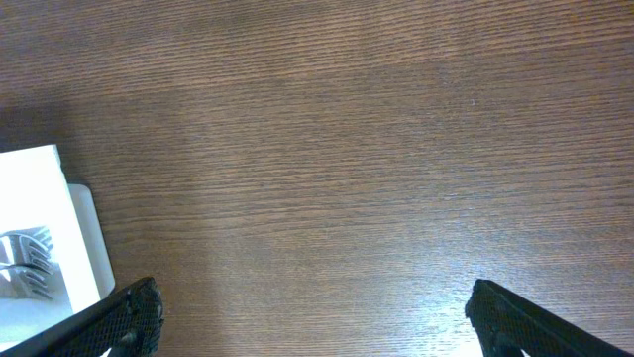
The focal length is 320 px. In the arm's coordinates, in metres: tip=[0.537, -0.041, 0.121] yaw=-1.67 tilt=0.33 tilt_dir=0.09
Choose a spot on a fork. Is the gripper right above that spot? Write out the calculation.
Fork: at (23, 249)
Going straight down, the gripper lands at: (326, 208)
Error right in the picture ~ -0.219 m
Error up in the picture ~ -0.033 m
Picture right, in the arm's axes = (cos(yaw), sin(yaw)) = (cos(-1.67), sin(-1.67)) = (-0.099, -0.995)
Picture up, in the arm's axes = (-sin(yaw), cos(yaw)) = (0.995, -0.099)
Move = error right * picture right + error up * picture up = -0.219 * (-0.099, -0.995) + (-0.033) * (0.995, -0.099) = (-0.011, 0.221) m
New position = tip + move = (0.537, -0.041) + (-0.011, 0.221) = (0.526, 0.180) m
Length of the move = sqrt((-0.011)**2 + 0.221**2) = 0.221 m
Lined up (within 0.02 m)? 0.221 >= 0.02, so no
